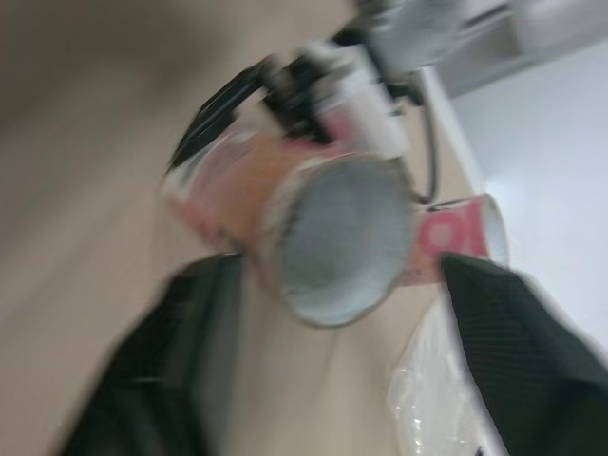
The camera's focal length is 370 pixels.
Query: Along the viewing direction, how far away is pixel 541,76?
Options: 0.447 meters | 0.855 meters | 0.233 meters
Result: 0.855 meters
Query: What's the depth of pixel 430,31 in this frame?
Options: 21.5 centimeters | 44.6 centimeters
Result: 21.5 centimeters
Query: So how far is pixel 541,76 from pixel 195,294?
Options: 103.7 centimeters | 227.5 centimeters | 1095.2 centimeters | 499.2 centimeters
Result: 103.7 centimeters
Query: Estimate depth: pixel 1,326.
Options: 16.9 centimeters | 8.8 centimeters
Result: 16.9 centimeters
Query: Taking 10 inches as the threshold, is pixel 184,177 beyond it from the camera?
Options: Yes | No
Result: No
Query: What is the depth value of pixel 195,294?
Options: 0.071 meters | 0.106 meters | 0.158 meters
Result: 0.071 meters
